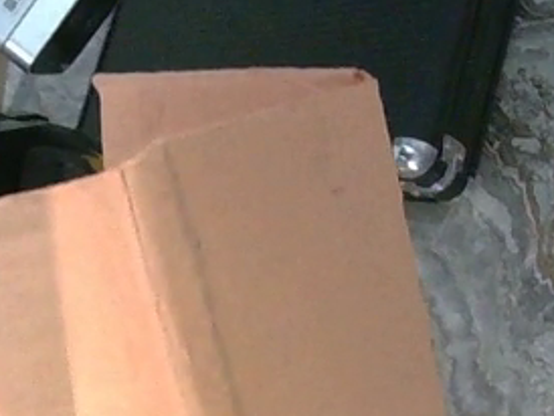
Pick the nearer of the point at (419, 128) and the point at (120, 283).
From the camera's viewpoint, the closer of the point at (419, 128) and the point at (120, 283) is the point at (120, 283).
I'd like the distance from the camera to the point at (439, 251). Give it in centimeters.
Seen from the camera, the point at (439, 251) lies at a depth of 42.3 cm.
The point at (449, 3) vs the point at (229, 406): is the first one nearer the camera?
no
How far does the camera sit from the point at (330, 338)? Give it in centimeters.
The picture puts the point at (330, 338) at a depth of 10.3 cm.
